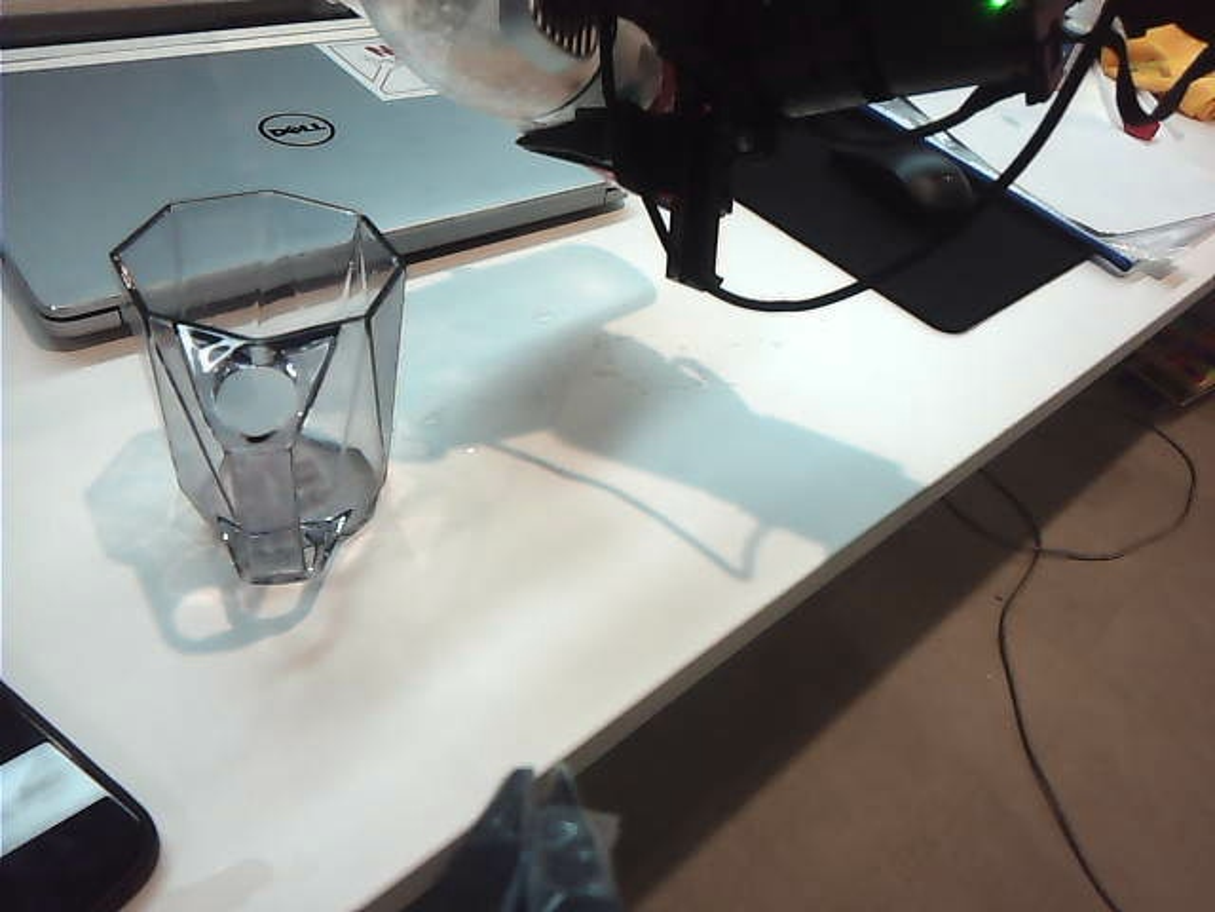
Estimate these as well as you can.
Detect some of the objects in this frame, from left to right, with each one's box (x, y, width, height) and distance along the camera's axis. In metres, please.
- black smartphone: [0, 682, 159, 230], 0.222 m
- silver Dell laptop: [0, 46, 621, 290], 0.428 m
- clear glass cup: [112, 192, 292, 391], 0.307 m
- black mouse pad: [735, 112, 353, 220], 0.580 m
- black computer mouse: [833, 142, 143, 76], 0.576 m
- white paper: [911, 76, 304, 158], 0.691 m

